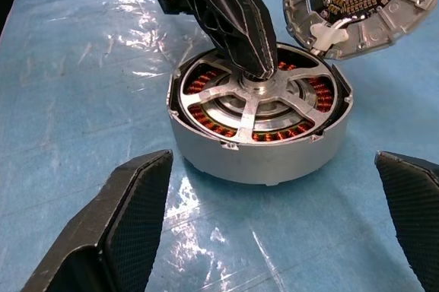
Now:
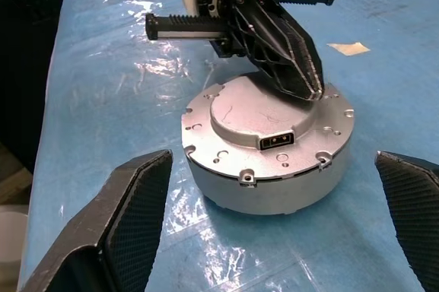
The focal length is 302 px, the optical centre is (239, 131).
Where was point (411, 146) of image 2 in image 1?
[407, 146]
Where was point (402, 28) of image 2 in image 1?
hidden
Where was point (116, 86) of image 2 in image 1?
[79, 56]
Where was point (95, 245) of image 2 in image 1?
on the gripper
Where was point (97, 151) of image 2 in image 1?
[46, 130]
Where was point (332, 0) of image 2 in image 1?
moved
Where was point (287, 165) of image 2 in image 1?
moved
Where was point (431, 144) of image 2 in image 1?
[428, 145]
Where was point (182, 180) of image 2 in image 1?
hidden
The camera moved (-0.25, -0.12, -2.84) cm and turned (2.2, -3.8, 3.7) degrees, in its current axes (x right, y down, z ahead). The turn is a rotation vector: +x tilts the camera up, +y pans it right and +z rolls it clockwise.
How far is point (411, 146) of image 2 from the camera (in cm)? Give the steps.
Match in image 1: (407, 146)
Lens distortion: small
Corrected for the turn = (407, 146) rotated by (-2.2, 3.8, -3.7) degrees = (436, 146)
Shift in x = 436 - 411 = 25 px
Pixels from centre = 436 - 239 = 197 px
Depth = (focal length * move right - pixels from centre * move ahead) / shift = (302 * (-0.25) - 197 * (-2.84)) / 25 = (-75.5 - (-559.48)) / 25 = 483.98 / 25 = 19.4 cm
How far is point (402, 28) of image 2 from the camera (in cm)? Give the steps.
Match in image 1: hidden, so can't triangulate
Depth by eye ≈ 32.1 cm
